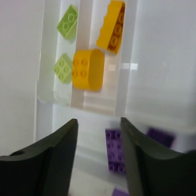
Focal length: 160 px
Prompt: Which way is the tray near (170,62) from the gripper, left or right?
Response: Should be right.

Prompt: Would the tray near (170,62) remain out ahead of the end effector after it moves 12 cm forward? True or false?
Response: False

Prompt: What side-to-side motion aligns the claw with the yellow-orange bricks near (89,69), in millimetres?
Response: Estimate: 16 mm left.

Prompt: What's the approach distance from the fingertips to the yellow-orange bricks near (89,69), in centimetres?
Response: Approximately 9.7 cm.

